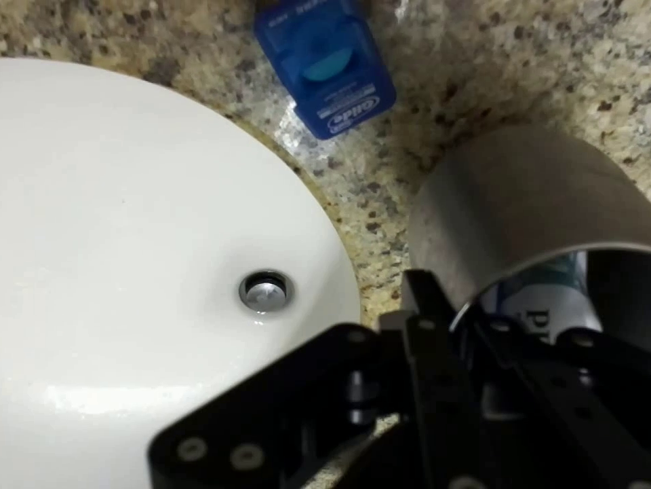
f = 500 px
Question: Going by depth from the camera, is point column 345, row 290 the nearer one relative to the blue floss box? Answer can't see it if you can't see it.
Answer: no

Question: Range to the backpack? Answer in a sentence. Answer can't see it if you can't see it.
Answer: can't see it

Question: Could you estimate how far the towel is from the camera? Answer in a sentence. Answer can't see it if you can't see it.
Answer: can't see it

